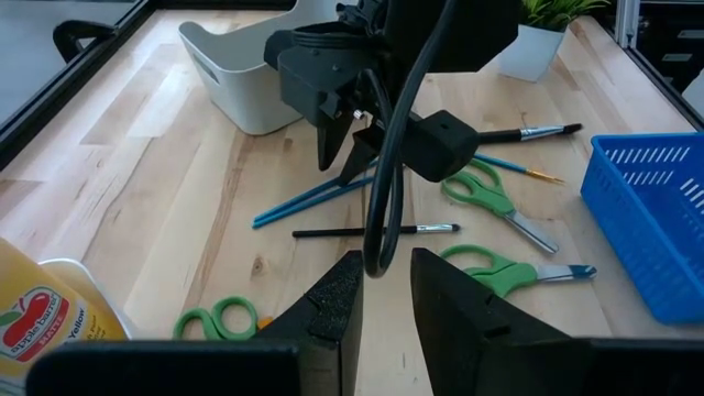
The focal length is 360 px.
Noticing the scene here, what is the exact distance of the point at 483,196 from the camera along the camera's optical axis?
12.53 inches

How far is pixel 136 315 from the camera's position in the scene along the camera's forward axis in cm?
25.6

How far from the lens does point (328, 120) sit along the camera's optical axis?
0.754 ft

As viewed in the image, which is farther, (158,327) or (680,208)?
(680,208)

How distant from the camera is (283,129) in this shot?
39.1cm

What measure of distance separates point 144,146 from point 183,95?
0.315 feet

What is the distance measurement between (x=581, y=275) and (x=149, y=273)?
0.34 m

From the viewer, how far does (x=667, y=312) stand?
24.0 cm

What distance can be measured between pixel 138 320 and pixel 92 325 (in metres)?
0.08

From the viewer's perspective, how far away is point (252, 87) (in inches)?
13.14

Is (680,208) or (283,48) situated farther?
(680,208)

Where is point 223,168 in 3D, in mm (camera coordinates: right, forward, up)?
(-130, 353, 33)

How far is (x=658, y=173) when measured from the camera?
1.048 ft

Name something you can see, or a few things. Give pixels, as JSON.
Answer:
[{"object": "white bin", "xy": [237, 66]}]

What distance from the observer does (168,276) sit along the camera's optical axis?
27.7 centimetres

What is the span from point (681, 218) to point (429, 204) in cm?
22.0

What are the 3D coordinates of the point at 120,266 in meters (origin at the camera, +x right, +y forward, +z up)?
(-0.187, 0.282, -0.052)

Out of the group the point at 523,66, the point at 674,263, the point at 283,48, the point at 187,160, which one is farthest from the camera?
the point at 523,66
